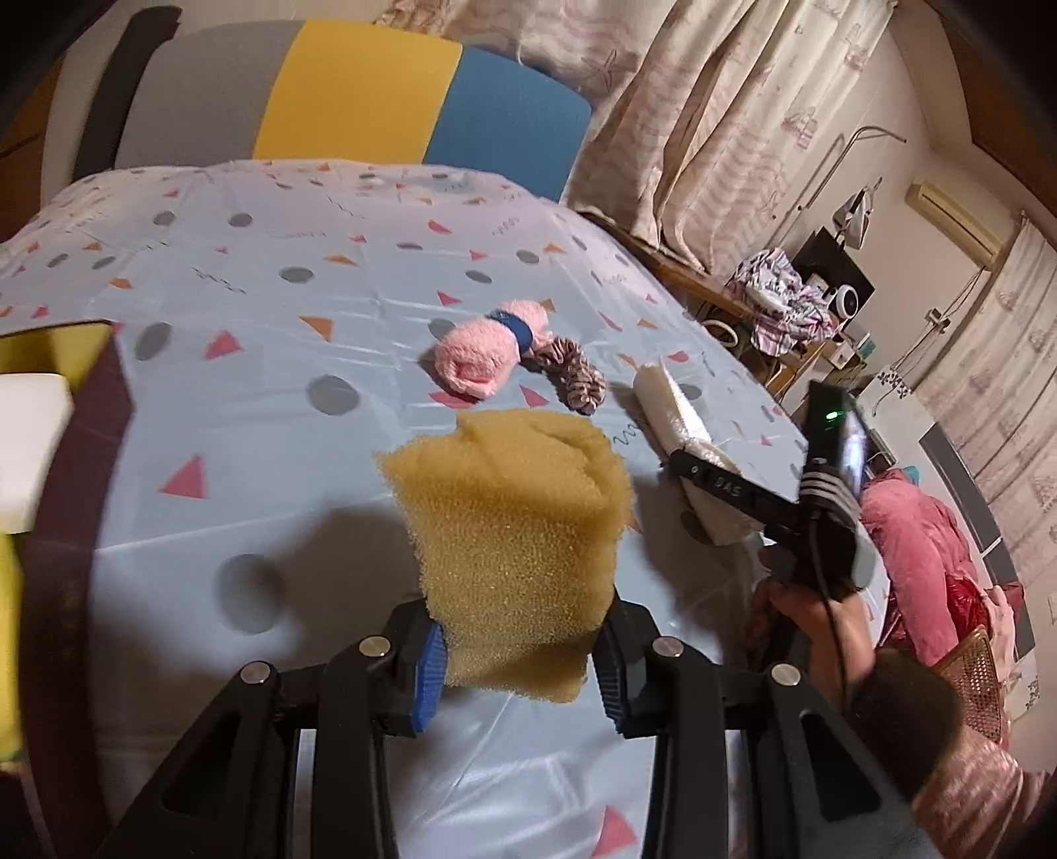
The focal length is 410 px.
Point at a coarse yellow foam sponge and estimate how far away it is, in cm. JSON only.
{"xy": [515, 505], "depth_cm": 8.6}
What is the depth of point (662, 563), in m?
0.245
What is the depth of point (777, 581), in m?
0.207
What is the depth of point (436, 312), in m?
0.327
